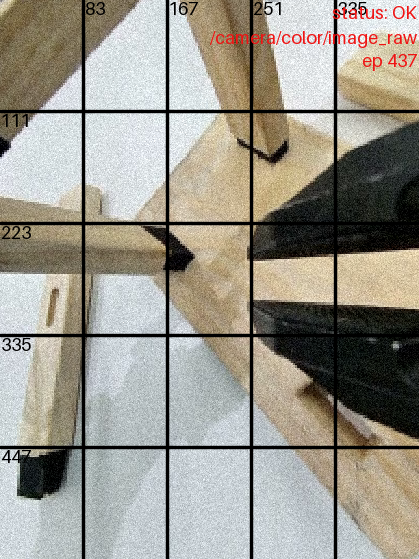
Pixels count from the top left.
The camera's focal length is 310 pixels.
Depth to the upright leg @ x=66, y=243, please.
~0.135 meters.
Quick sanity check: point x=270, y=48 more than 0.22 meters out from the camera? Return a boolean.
False
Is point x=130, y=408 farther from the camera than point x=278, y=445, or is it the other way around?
Point x=130, y=408.
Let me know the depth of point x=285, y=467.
~0.163 meters.
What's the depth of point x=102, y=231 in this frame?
~0.155 meters.
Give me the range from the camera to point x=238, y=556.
~0.165 meters.
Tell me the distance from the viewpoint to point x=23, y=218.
~0.131 meters.
